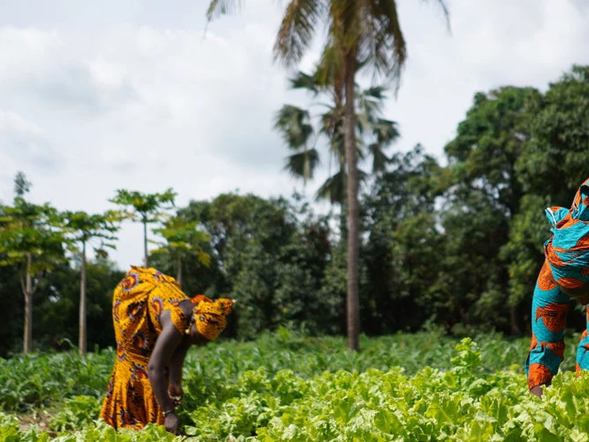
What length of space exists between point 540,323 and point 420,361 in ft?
18.9

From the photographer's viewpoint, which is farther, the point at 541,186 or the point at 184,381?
the point at 541,186

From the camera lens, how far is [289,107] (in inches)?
745

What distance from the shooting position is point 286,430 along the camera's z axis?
226 centimetres

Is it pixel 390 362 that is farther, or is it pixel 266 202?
pixel 266 202

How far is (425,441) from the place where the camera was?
6.63ft

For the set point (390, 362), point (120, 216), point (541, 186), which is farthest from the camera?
point (541, 186)

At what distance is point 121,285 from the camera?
4.27 meters

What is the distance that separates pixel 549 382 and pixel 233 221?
2124 cm

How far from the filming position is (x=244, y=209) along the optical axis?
75.8 feet

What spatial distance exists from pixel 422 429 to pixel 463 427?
0.67 feet

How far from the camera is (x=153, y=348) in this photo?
4.04 m

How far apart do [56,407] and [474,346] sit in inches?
166

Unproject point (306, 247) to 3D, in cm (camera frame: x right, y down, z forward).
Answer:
(37, 81, 2053)

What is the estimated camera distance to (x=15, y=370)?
259 inches

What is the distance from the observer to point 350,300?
11.6 meters

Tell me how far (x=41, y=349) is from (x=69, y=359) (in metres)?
11.4

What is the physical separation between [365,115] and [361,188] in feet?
11.2

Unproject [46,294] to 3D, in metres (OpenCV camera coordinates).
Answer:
(-7.49, 2.21, 20.01)

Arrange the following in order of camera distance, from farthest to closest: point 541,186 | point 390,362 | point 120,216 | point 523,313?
point 523,313, point 541,186, point 120,216, point 390,362

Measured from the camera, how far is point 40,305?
1958 centimetres

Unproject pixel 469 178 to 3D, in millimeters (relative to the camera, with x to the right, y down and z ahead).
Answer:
(4745, -1143, 17995)

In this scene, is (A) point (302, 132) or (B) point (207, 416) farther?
(A) point (302, 132)
